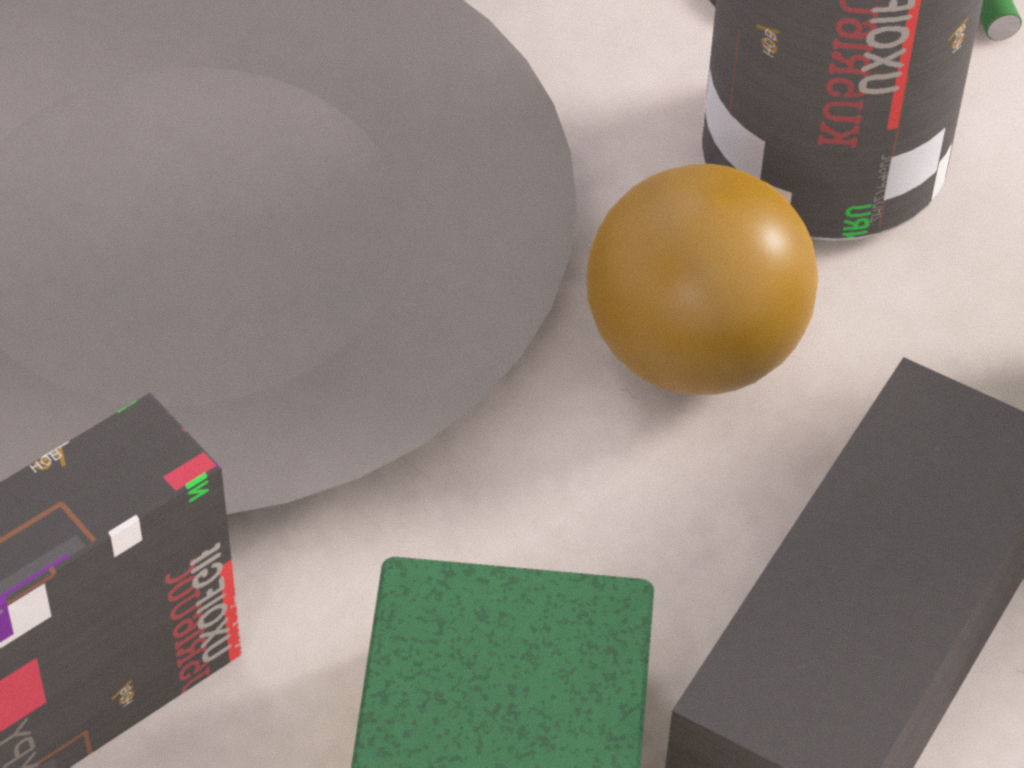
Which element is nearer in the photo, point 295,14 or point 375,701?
point 375,701

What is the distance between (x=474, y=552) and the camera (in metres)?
0.66

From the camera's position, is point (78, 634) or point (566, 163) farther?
point (566, 163)

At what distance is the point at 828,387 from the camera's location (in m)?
0.69

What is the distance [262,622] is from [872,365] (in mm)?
169

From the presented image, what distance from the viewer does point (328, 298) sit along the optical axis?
70.2 cm

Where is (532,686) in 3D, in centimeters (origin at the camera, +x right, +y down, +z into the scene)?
(0.4, 6.5, 59.4)

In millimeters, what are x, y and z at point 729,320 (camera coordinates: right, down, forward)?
(51, -15, 650)

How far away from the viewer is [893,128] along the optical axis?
686 millimetres

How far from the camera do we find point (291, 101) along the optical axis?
74.5cm

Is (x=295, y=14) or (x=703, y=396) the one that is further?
(x=295, y=14)

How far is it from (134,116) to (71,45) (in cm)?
2.9

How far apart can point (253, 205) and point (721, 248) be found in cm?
13.8

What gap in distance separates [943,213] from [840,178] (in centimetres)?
4.4

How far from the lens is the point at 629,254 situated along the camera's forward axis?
25.81 inches

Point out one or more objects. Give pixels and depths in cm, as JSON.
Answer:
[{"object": "ball", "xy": [702, 279], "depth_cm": 64.8}]

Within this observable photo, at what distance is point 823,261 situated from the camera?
28.28 inches

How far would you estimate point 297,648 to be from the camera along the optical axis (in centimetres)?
64.2
